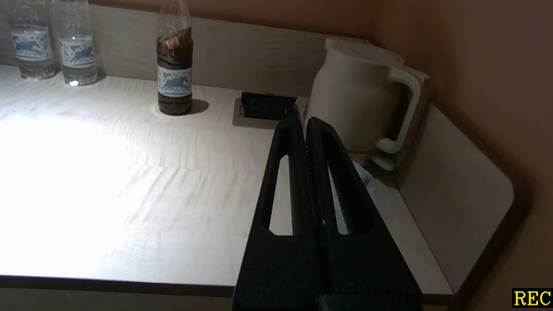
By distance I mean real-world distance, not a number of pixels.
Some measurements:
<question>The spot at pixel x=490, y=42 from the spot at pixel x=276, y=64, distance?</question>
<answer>18.1 inches</answer>
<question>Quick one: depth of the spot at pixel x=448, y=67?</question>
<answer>18.5 inches</answer>
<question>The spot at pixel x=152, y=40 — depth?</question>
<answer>29.4 inches</answer>
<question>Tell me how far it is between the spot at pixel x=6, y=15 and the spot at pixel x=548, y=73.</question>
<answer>36.1 inches</answer>
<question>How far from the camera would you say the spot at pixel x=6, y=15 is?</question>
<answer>27.7 inches</answer>
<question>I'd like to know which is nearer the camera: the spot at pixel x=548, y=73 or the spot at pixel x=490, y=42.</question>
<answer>the spot at pixel x=548, y=73</answer>
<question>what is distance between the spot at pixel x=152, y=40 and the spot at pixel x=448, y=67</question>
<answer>23.1 inches</answer>
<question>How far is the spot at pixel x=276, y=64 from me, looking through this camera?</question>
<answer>30.5 inches</answer>
